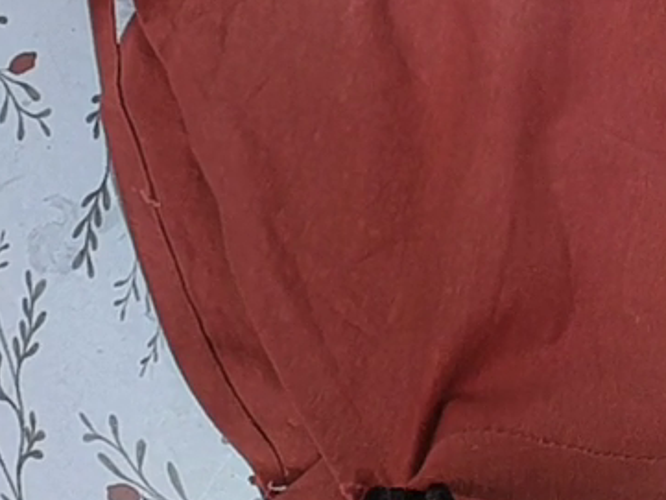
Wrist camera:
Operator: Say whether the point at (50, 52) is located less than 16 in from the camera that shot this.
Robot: Yes
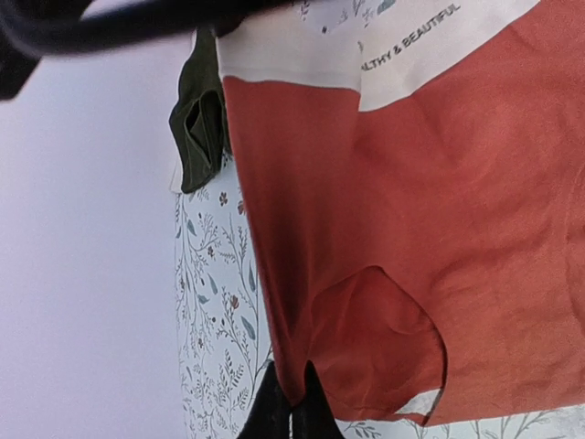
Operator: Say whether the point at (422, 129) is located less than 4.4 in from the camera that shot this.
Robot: No
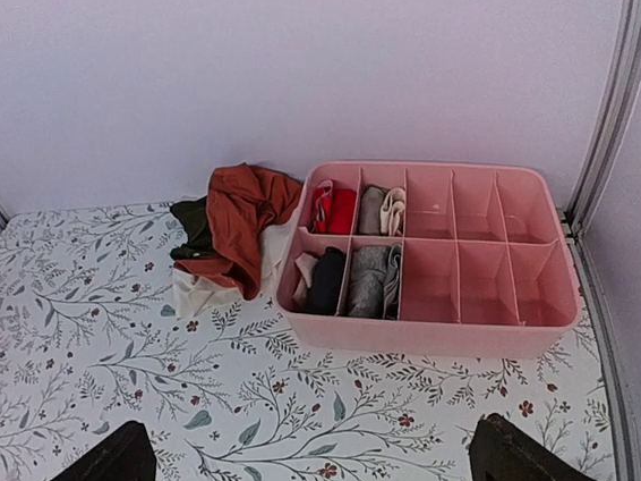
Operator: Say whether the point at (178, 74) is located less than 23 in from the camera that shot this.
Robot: Yes
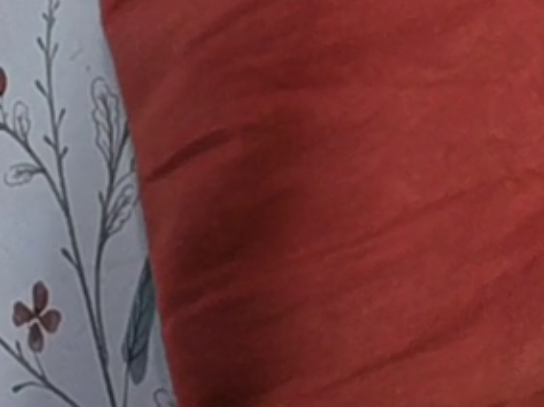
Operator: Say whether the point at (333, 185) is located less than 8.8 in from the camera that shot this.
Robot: Yes
